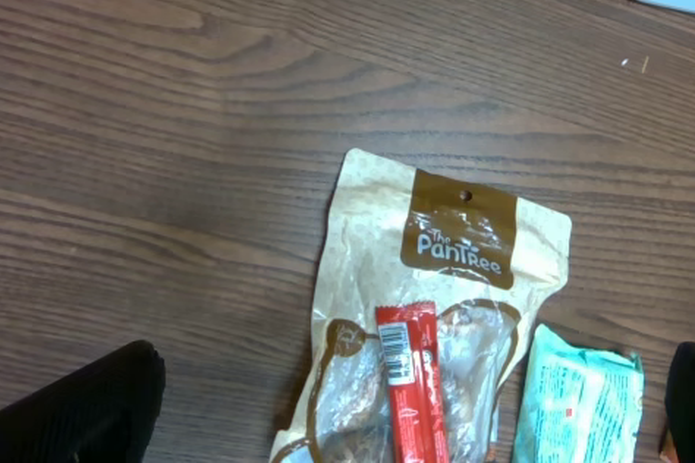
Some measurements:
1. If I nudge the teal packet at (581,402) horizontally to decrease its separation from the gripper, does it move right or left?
Left
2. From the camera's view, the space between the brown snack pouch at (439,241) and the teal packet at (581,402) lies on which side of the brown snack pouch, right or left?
Right
